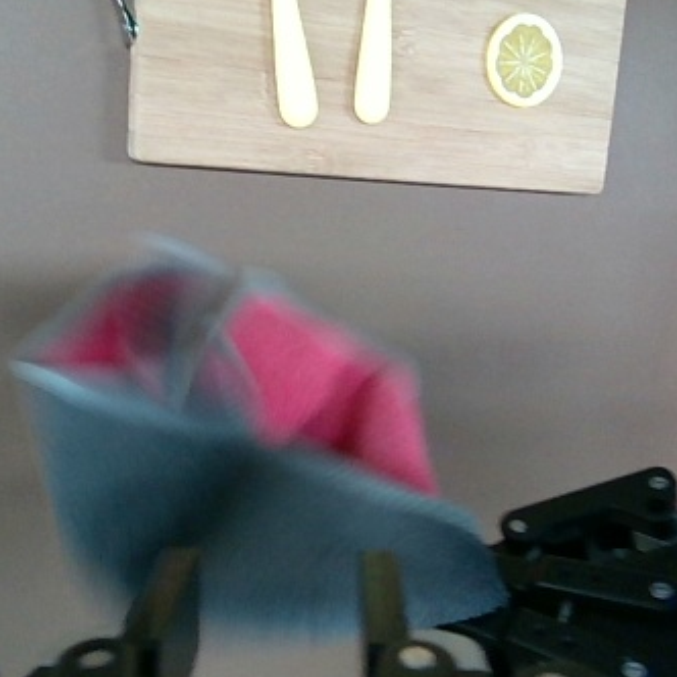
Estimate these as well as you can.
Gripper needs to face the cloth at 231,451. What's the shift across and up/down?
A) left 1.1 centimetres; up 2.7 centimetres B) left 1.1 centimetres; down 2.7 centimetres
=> A) left 1.1 centimetres; up 2.7 centimetres
